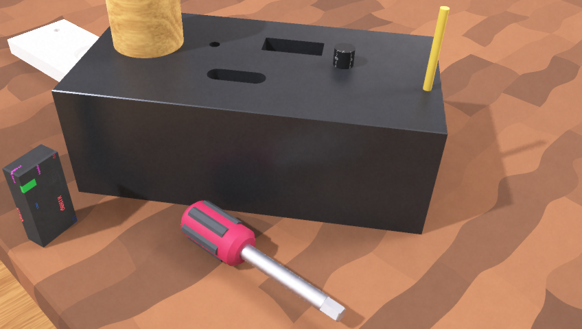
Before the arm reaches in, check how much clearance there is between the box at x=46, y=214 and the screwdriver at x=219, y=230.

about 6.4 cm

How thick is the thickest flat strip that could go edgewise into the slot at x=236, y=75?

about 1.2 cm

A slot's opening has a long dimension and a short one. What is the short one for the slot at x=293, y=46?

about 1.7 cm

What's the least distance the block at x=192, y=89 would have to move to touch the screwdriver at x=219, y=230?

about 1.2 cm

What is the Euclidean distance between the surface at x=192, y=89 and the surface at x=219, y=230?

about 7.9 cm

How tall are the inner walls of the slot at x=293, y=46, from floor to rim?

about 0.9 cm

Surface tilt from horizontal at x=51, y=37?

about 0 degrees

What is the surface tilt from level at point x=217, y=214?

about 7 degrees

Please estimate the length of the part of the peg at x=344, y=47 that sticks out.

about 1.1 cm

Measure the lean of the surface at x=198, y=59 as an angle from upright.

about 90 degrees

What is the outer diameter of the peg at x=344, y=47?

about 1.2 cm

